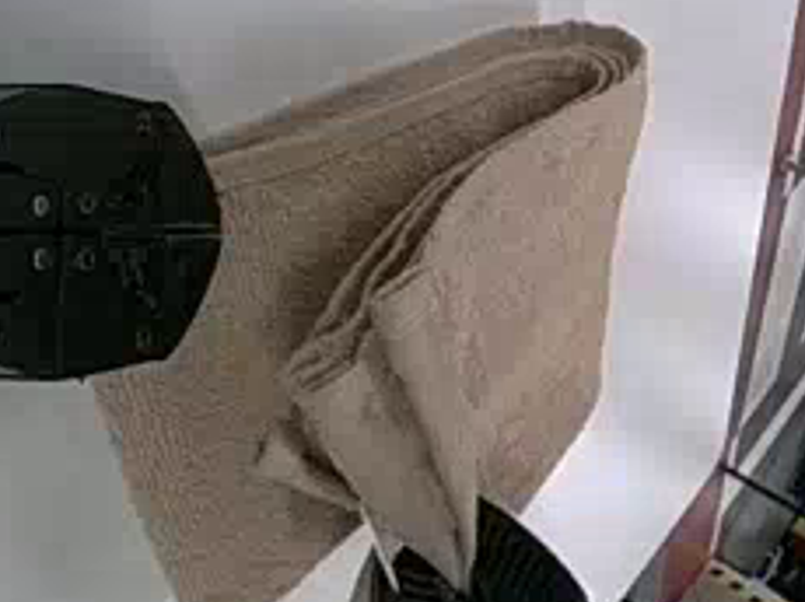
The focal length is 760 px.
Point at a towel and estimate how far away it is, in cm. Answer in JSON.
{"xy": [372, 390], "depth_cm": 20.2}
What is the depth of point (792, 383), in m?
5.807
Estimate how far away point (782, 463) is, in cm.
703.4
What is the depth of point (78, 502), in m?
0.222
